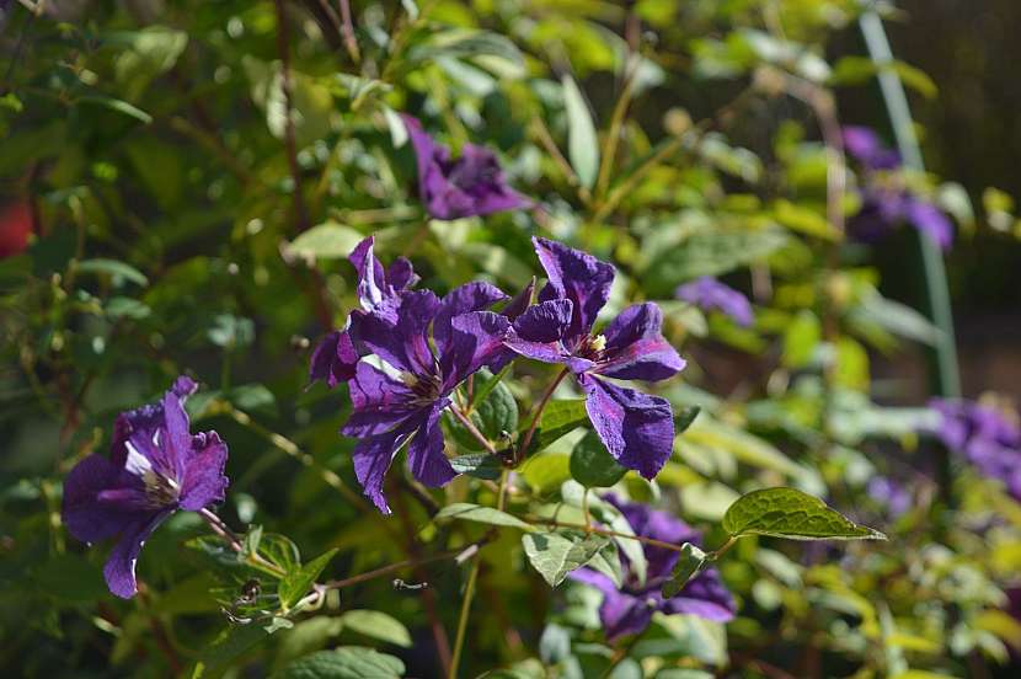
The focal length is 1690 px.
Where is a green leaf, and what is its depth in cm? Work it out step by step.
Location: (791, 518)
Endpoints: (727, 509), (885, 535)
Size in the image = √((885 - 727)² + (535 - 509)²) = 160 px
True size ≈ 7.0 cm
Depth = focal length × true size / size in the image = 1690 × 7.0 / 160 = 73.9 cm
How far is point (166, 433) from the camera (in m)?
0.761
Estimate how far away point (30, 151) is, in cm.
104.0
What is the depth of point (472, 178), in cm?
91.0
